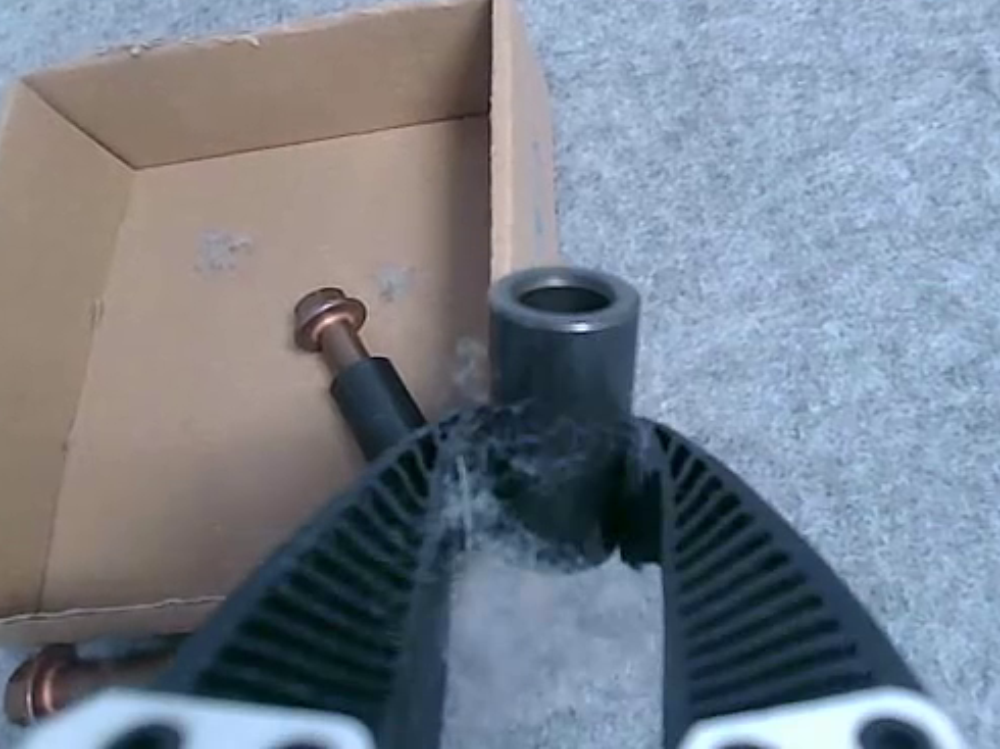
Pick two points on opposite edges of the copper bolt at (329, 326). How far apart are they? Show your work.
Physical size ≈ 2.4 cm
Endpoints: (328, 288), (332, 373)
Size in the image = √((332 - 328)² + (373 - 288)²) = 85 px
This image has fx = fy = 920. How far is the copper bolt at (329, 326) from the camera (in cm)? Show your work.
Distance from the camera = focal length × physical size / size in the image = 920 × 2.4 / 85 = 26.0 cm
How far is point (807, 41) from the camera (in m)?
0.288
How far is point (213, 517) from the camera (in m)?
0.249
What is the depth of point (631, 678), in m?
0.213
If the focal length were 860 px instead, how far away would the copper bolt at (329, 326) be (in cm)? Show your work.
Distance from the camera = focal length × physical size / size in the image = 860 × 2.4 / 85 = 24.3 cm
